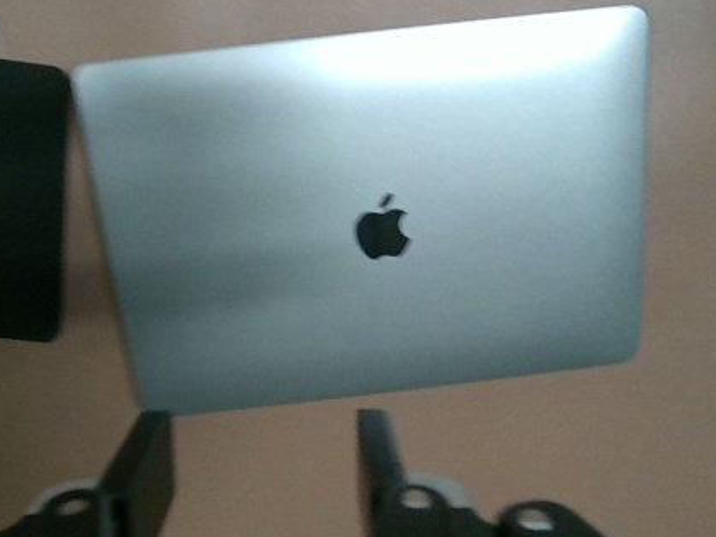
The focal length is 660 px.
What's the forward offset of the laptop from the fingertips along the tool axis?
Roughly 8.2 inches.

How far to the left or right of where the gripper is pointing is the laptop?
It's 2.2 inches right.

